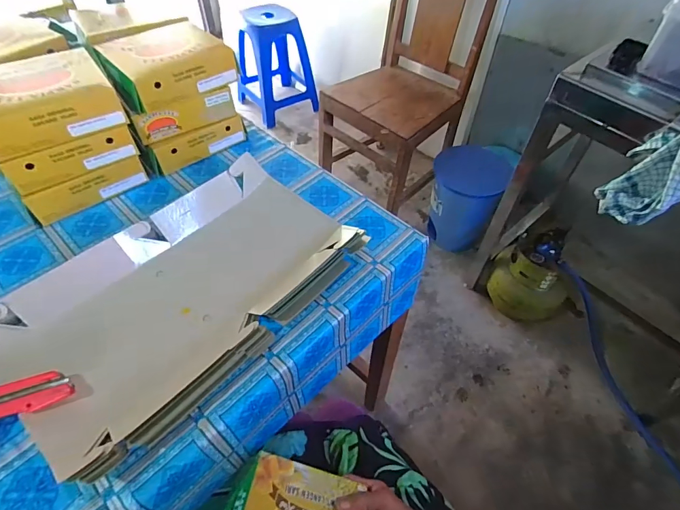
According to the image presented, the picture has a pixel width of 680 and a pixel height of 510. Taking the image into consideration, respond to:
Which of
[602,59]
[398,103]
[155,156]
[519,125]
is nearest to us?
[155,156]

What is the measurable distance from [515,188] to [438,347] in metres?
0.541

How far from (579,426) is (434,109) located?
3.723 feet

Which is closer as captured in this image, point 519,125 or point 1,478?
point 1,478

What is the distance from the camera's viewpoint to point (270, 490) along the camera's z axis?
44.0 centimetres

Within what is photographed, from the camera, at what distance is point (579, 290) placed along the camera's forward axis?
126.5cm

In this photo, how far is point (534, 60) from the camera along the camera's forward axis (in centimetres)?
134.3

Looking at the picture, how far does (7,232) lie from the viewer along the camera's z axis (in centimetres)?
57.0

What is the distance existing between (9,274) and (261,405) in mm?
378

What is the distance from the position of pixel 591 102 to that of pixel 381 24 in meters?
1.164

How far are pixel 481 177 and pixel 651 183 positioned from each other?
62.1 centimetres

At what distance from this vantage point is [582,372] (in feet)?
3.724

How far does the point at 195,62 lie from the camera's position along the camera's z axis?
0.564 meters

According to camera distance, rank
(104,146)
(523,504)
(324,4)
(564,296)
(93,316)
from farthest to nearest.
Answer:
1. (324,4)
2. (564,296)
3. (523,504)
4. (104,146)
5. (93,316)

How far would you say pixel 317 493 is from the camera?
464 mm

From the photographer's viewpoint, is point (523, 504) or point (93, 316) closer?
point (93, 316)

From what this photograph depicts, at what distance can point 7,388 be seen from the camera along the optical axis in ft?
1.324

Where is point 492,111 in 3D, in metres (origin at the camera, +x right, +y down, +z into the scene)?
(0.644, -0.604, 1.579)

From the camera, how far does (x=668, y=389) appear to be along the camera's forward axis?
3.514ft

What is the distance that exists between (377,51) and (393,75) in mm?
362

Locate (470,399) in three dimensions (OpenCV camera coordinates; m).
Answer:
(0.390, 0.429, 1.117)

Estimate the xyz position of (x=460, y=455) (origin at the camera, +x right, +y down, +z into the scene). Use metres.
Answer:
(0.334, 0.556, 1.047)

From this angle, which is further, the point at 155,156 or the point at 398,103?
the point at 398,103
